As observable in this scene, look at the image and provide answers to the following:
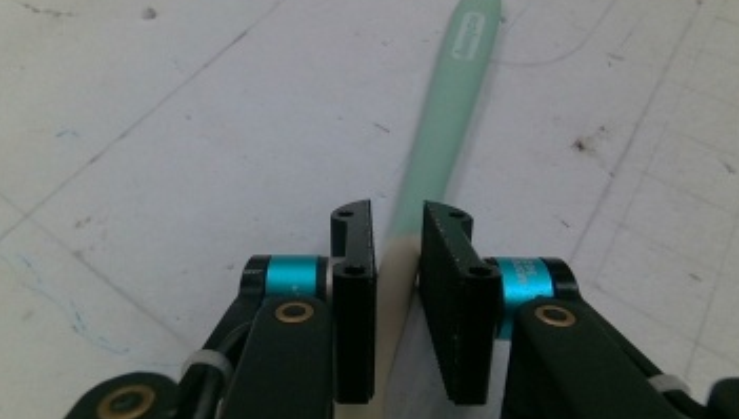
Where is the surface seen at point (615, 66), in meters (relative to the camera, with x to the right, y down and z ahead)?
(0.079, -0.046, 0.149)

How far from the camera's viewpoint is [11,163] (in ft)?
0.427

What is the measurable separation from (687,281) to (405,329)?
0.071 m

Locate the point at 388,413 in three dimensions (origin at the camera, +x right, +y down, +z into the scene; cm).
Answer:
(0.4, 4.3, 9.5)

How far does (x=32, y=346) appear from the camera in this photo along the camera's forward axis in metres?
0.102

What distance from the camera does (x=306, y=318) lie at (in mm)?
64

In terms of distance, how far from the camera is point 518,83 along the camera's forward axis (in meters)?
0.146

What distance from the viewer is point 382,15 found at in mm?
164

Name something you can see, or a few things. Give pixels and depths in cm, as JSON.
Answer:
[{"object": "mint spatula handle", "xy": [447, 106], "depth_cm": 13.7}]

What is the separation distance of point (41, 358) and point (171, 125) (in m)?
0.072

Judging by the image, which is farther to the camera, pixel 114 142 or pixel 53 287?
pixel 114 142

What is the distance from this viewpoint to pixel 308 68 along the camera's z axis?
0.492 ft

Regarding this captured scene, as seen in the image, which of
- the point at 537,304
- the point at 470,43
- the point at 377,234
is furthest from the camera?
the point at 470,43

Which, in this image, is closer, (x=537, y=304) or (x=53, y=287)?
(x=537, y=304)

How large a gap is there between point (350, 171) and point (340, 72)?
0.131 ft

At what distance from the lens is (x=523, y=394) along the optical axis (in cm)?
6.6

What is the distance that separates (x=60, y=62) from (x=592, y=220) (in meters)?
0.175

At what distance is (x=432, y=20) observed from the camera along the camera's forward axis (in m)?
0.163
